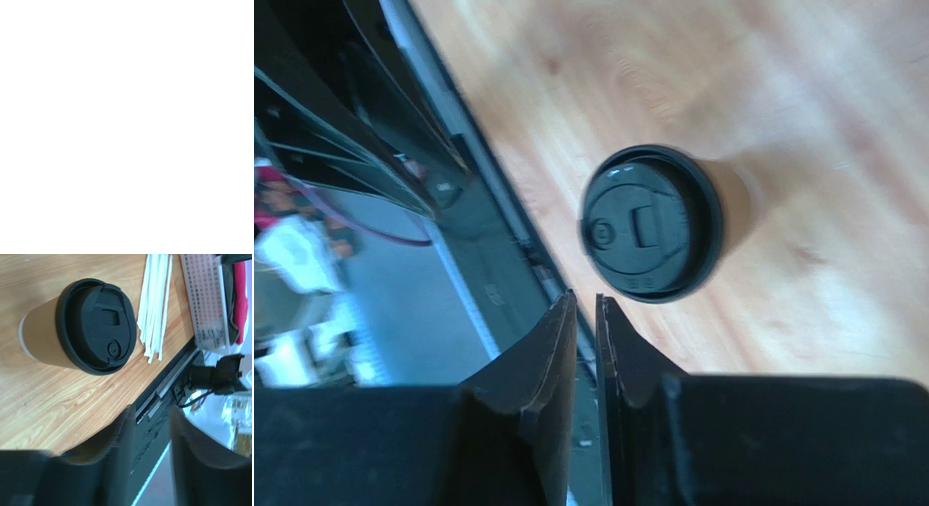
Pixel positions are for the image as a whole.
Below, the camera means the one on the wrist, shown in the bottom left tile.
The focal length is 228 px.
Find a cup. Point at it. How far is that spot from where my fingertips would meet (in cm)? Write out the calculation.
Where the fingertips would meet: at (151, 411), depth ≈ 14.9 cm
Cup: at (78, 327), depth ≈ 18.3 cm
Forward = object depth − fingertip depth = 18.3 − 14.9 = 3.4 cm
Right of the fingertips ≈ -6.0 cm
Down from the fingertips ≈ -6.3 cm
Distance = √(forward² + right² + down²) = √(3.4² + (-6.0)² + (-6.3)²) = 9.3 cm
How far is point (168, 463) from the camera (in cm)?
52.7
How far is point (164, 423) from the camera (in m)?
0.50
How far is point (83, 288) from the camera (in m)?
0.20
